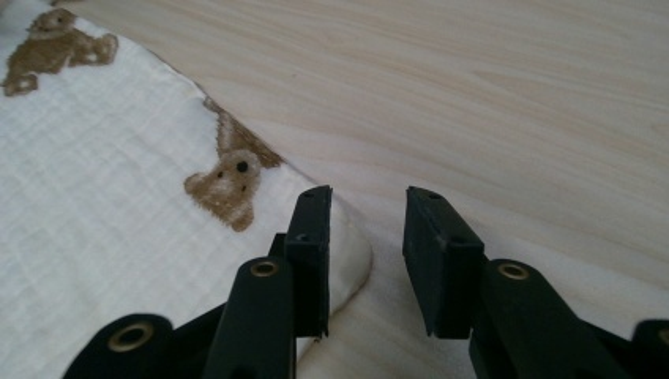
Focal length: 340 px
Point (385, 319) appears at a camera distance of 114 millimetres.
Point (433, 360) is more remote from the camera than point (302, 245) by 35 millimetres.
The cloth near (101, 182) lies at roughly 156 millimetres from the camera.
